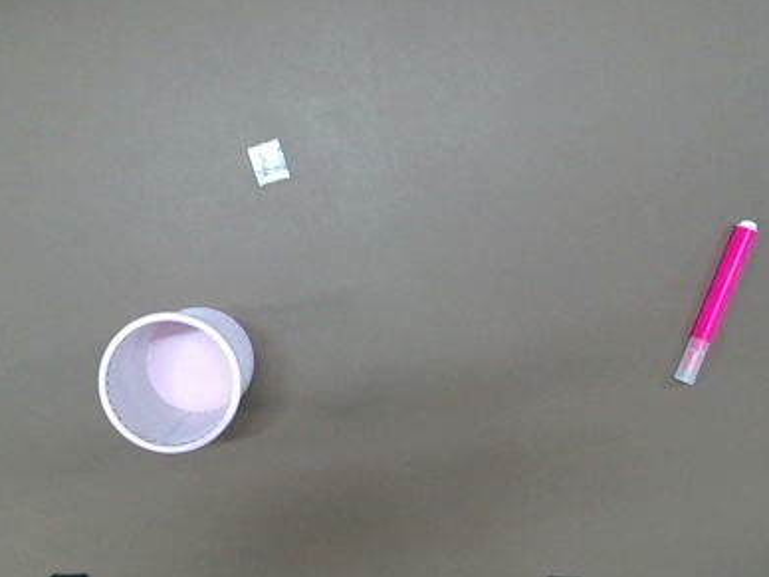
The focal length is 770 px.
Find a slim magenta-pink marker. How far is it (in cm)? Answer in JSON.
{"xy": [744, 236], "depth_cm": 57.5}
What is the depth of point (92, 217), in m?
0.563
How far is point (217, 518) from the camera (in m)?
0.590
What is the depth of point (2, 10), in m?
0.545
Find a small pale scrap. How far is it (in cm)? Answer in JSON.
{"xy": [268, 157], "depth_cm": 56.2}
